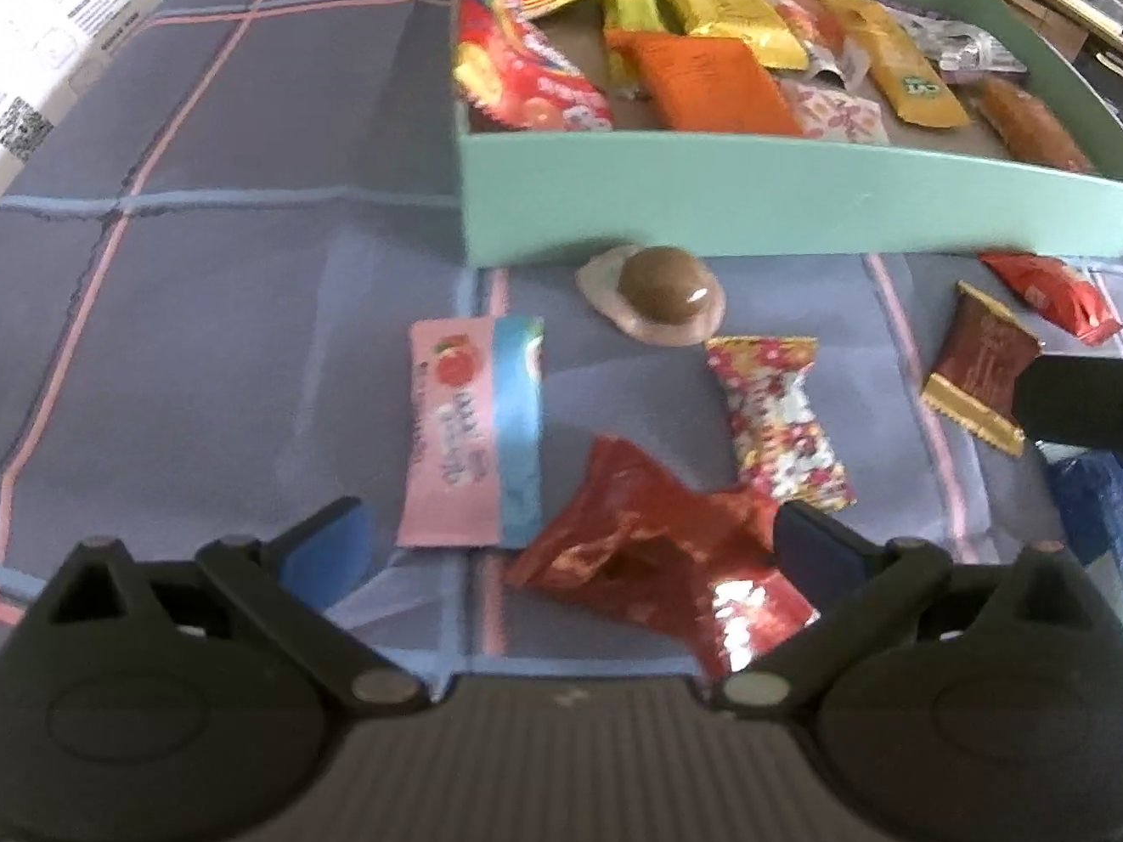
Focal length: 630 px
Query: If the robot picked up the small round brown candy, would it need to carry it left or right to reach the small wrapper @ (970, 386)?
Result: right
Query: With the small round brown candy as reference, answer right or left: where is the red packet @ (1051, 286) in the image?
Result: right
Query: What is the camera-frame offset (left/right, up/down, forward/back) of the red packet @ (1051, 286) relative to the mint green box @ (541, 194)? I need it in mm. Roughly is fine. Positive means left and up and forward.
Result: -224, -19, 30
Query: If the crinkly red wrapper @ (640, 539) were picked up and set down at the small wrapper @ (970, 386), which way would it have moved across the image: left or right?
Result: right
